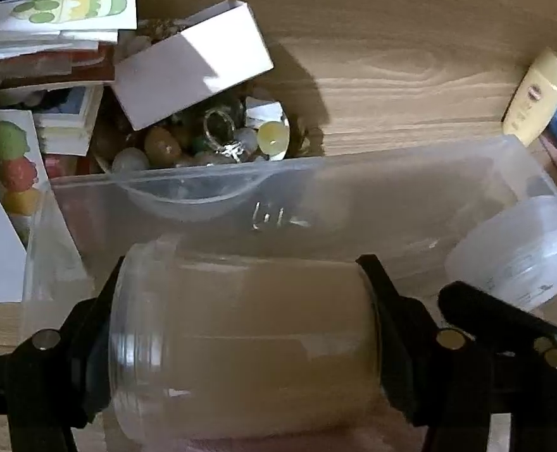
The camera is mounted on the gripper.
Which of these is closer to the viewer: point (355, 282) or point (366, 168)?
A: point (366, 168)
B: point (355, 282)
B: point (355, 282)
what's the real distance point (366, 168) to point (224, 47)
A: 2.1 inches
B: 1.2 inches
C: 3.4 inches
C: 3.4 inches
Work out how far point (464, 31) is from the camera's viewpoint.
A: 10.3 inches
B: 3.2 inches
C: 5.7 inches
D: 18.4 inches
A: 10.3 inches
